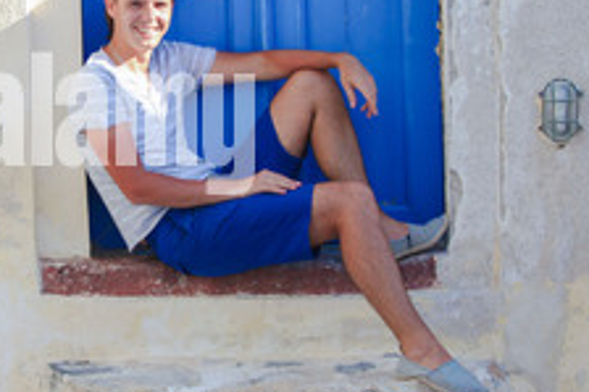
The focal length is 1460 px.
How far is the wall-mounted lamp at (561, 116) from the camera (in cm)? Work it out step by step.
Opposite edges: (561, 77), (561, 146)
Physical size ~ 20.9 cm
Size in the image = 146 - 77 = 69 px
Distance = focal length * physical size / size in the image = 1460 * 20.9 / 69 = 442.2 cm
